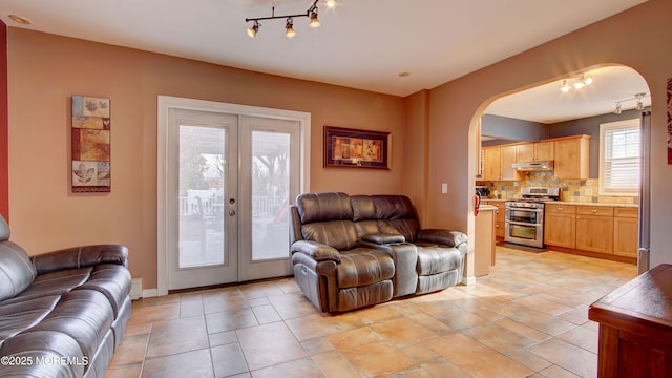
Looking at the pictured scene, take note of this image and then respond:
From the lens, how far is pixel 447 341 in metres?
2.30

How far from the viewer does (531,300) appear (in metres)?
3.15

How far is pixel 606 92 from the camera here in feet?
14.2

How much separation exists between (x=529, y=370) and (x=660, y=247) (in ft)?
4.22

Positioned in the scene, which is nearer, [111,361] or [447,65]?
[111,361]

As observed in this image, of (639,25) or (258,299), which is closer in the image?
(639,25)

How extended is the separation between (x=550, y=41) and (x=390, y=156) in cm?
226

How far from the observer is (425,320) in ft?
8.75

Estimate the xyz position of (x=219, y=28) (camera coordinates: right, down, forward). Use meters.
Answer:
(-1.03, -1.42, 2.66)

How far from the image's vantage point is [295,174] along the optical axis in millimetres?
3941

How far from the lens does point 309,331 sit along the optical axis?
246 cm

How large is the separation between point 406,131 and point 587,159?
3836mm

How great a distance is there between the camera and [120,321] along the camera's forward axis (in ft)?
6.77

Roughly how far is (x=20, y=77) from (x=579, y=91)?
21.3ft

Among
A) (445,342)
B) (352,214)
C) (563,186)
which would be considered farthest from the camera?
(563,186)

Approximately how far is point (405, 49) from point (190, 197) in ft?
9.22

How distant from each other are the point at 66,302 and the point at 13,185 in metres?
1.79

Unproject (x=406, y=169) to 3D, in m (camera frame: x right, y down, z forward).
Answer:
(1.08, -0.30, 4.58)

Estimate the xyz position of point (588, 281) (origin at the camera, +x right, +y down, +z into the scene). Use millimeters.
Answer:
(3200, 1177, 3807)

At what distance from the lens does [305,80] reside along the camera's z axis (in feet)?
12.9

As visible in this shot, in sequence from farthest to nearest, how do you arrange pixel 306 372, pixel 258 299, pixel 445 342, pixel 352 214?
pixel 352 214, pixel 258 299, pixel 445 342, pixel 306 372

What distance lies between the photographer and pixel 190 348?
219cm

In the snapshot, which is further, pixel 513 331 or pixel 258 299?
pixel 258 299
